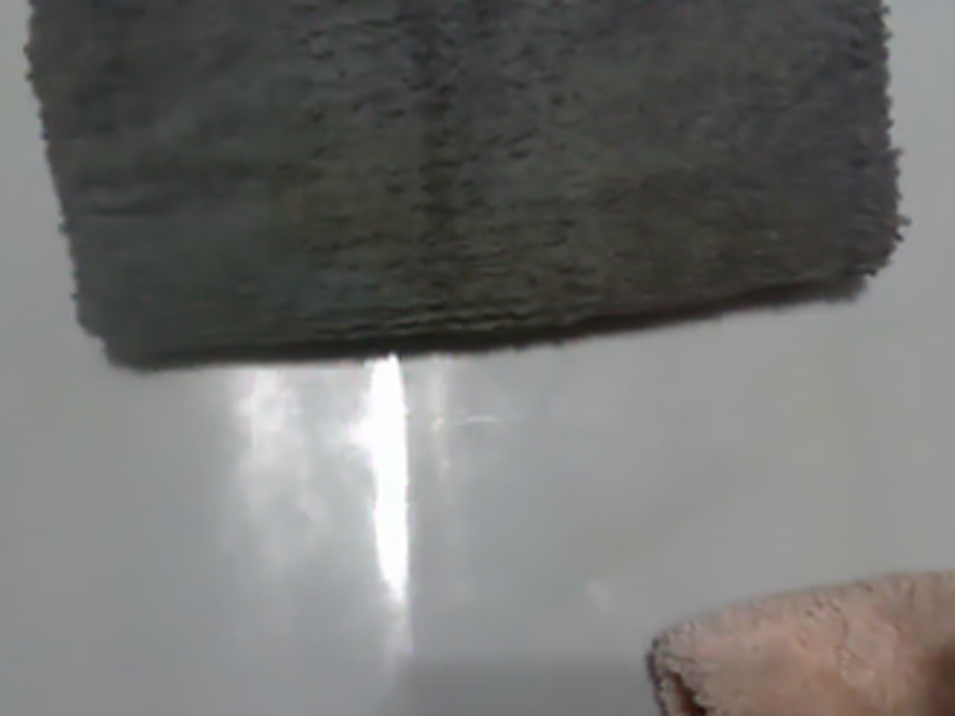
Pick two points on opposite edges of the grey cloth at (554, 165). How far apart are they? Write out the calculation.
Physical size: about 18.7 cm
Edge pixels: (50, 165), (895, 165)
Apparent size = 895 - 50 = 845 px
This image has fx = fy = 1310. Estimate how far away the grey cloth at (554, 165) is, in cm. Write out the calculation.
Distance = focal length * physical size / apparent size = 1310 * 18.7 / 845 = 29.0 cm
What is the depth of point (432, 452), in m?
0.334
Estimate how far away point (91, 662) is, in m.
0.335
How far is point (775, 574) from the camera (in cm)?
32.7
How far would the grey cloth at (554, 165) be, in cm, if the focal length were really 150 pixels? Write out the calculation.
Distance = focal length * physical size / apparent size = 150 * 18.7 / 845 = 3.3 cm
